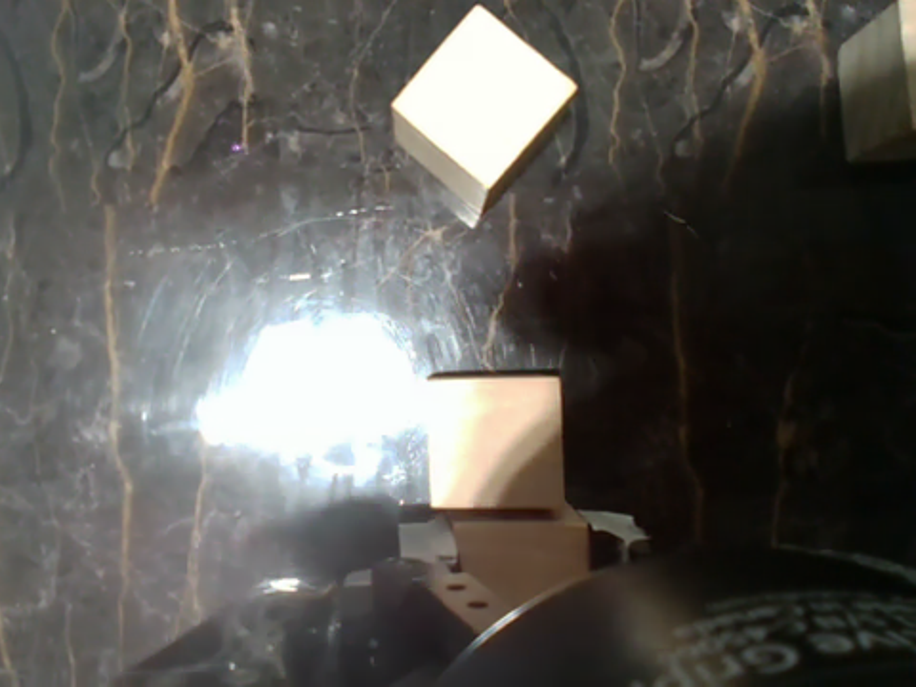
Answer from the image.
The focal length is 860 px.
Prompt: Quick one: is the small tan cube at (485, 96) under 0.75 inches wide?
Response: No

